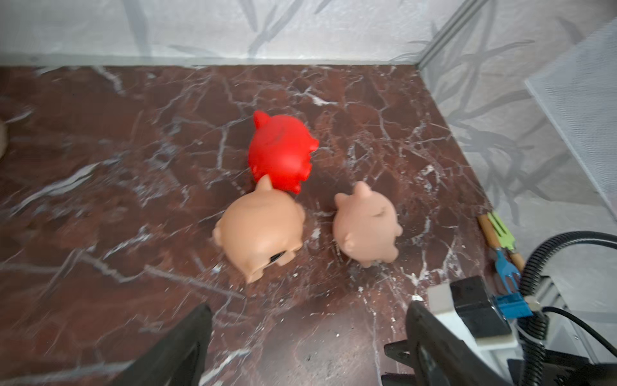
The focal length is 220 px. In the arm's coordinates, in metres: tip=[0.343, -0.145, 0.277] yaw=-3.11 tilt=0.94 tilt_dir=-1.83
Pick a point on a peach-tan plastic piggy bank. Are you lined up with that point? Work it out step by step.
Peach-tan plastic piggy bank: at (367, 228)
Going straight down, the gripper lands at: (241, 300)
Gap right in the picture ~ 0.168 m
Gap up in the picture ~ 0.094 m
Picture right, in the arm's axes = (cos(yaw), sin(yaw)) = (cos(-3.11), sin(-3.11)) = (-1.000, -0.032)
Picture up, in the arm's axes = (-sin(yaw), cos(yaw)) = (0.032, -1.000)
Move = gap right * picture right + gap up * picture up = 0.168 * (-1.000, -0.032) + 0.094 * (0.032, -1.000) = (-0.165, -0.099) m
Target = tip + move = (0.343, -0.145) + (-0.165, -0.099) = (0.178, -0.244) m
Distance to move = sqrt((-0.165)**2 + (-0.099)**2) = 0.192 m
Lined up (within 0.02 m)? 0.192 >= 0.02, so no
